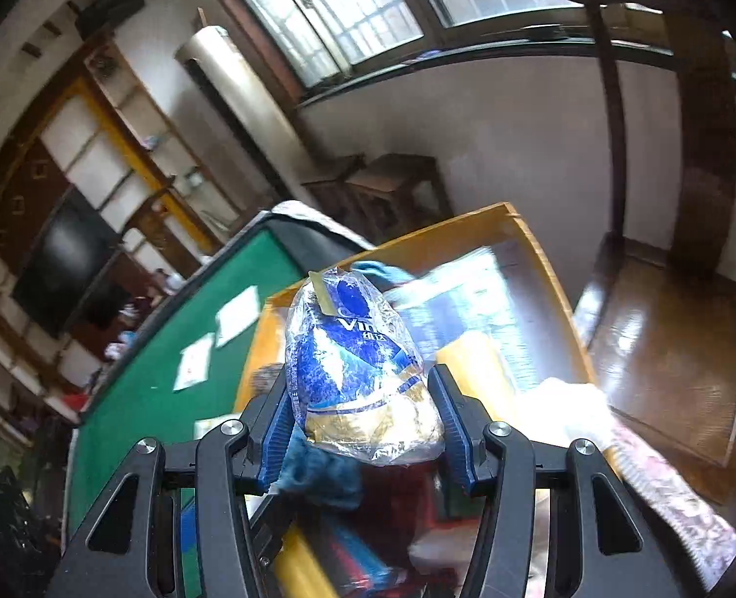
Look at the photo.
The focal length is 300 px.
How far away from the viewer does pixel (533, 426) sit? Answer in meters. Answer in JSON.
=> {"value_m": 0.093}
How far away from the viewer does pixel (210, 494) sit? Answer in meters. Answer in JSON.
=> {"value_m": 0.051}
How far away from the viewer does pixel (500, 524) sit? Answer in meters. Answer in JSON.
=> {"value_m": 0.045}
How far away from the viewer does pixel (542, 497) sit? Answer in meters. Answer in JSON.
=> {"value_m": 0.075}
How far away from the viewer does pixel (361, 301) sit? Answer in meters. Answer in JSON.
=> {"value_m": 0.116}
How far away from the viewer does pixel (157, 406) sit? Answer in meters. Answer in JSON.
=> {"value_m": 0.356}
